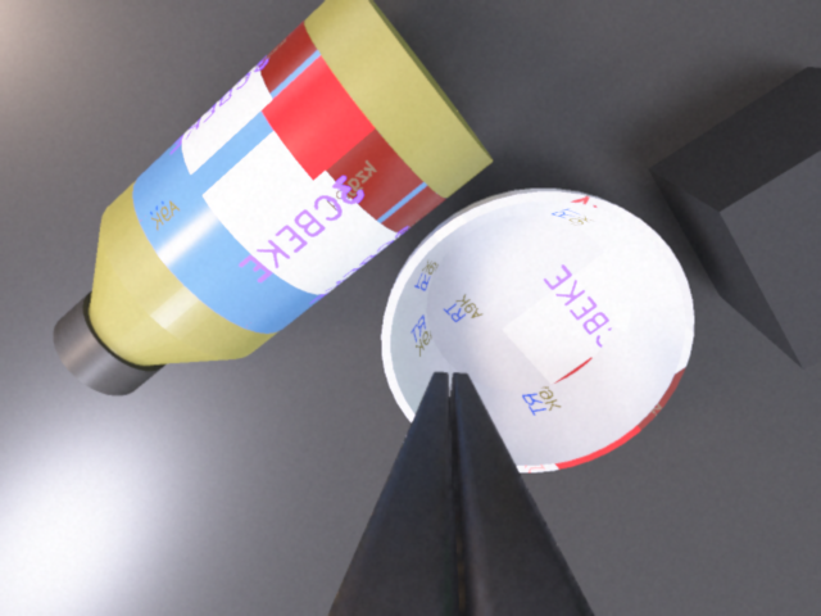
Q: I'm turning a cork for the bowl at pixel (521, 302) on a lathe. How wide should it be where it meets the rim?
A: 8.3 centimeters.
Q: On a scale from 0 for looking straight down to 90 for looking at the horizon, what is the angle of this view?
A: 23 degrees.
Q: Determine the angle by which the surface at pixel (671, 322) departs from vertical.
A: 12 degrees.
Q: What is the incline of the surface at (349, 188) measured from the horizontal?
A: 14 degrees.
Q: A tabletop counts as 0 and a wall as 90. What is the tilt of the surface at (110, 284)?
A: 42 degrees.
